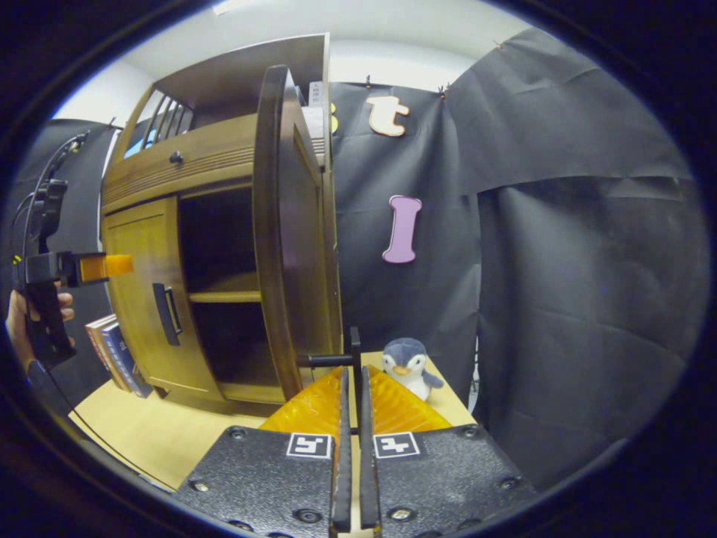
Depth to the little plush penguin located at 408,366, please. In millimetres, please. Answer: It's roughly 465mm from the lens.
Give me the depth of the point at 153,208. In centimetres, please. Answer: The camera is 31.2cm from the point at 153,208.
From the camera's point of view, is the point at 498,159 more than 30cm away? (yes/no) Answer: Yes
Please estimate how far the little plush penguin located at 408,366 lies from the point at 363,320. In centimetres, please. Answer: 55.3cm
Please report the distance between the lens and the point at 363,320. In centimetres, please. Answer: About 101.0cm from the camera.
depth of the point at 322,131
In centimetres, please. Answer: It's 32.5cm away.
